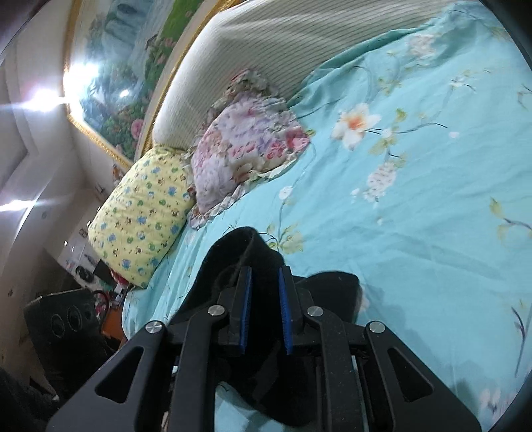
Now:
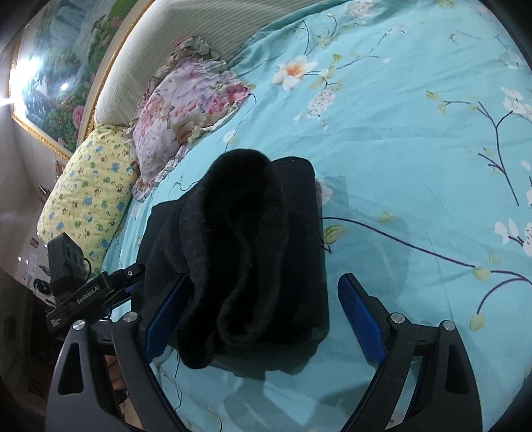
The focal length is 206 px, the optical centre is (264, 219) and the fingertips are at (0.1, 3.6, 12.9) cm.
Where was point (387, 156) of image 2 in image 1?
[429, 286]
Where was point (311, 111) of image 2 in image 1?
[369, 189]
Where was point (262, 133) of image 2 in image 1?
[318, 202]
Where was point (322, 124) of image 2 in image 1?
[377, 216]
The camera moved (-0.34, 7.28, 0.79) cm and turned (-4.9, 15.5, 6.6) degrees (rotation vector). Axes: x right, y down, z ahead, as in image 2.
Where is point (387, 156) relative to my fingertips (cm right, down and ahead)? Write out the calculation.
Match in image 1: (429, 286)
Lens distortion: too large to triangulate
Depth by eye ≈ 12.8 cm
Right of the camera ≈ 9.2 cm
Down from the camera ≈ -4.7 cm
From the fingertips = (right, down, depth) − fingertips = (9.2, -4.7, 12.8) − (0.1, 3.6, 12.9) = (9.1, -8.3, -0.1) cm
Is that point where the fingertips would close? no
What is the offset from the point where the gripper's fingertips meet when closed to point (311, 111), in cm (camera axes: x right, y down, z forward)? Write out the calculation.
Match in image 1: (369, 189)
Lens distortion: too large to triangulate
Depth by eye ≈ 22.7 cm
Right of the camera ≈ 5.9 cm
Down from the camera ≈ -13.5 cm
From the fingertips = (right, down, depth) − fingertips = (5.9, -13.5, 22.7) − (0.1, 3.6, 12.9) = (5.8, -17.1, 9.8) cm
Is that point where the fingertips would close? no
